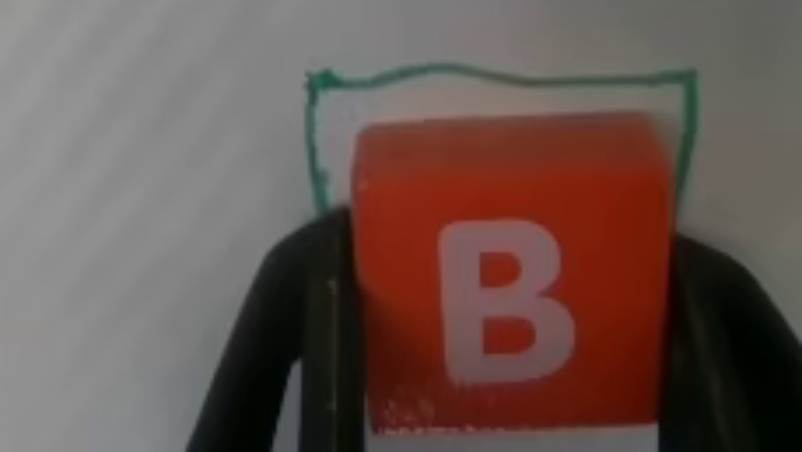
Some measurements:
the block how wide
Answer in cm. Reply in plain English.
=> The block is approximately 3 cm in width.
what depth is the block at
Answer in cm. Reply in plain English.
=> The block sits 11 cm from the camera.
